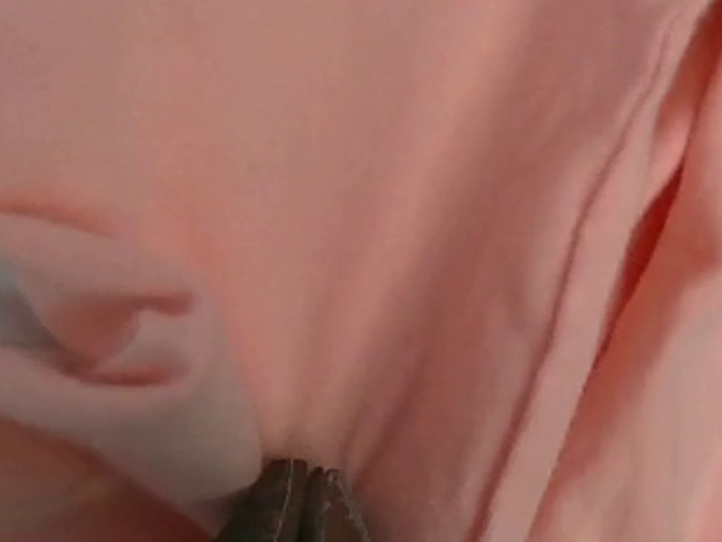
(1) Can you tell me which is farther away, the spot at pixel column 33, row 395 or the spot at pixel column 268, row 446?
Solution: spot at pixel column 268, row 446
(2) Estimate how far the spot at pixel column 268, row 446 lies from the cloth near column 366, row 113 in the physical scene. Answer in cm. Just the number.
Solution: 5.5
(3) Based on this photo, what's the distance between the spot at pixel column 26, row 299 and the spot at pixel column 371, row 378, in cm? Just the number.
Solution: 5.6
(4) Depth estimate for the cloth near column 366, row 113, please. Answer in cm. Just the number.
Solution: 14.3
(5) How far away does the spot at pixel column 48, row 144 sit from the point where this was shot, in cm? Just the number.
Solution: 12.3
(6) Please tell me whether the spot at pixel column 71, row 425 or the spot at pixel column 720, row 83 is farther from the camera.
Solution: spot at pixel column 720, row 83
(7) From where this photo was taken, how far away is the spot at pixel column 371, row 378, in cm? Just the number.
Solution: 15.1
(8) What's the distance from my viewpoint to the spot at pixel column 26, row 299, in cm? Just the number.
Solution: 12.6
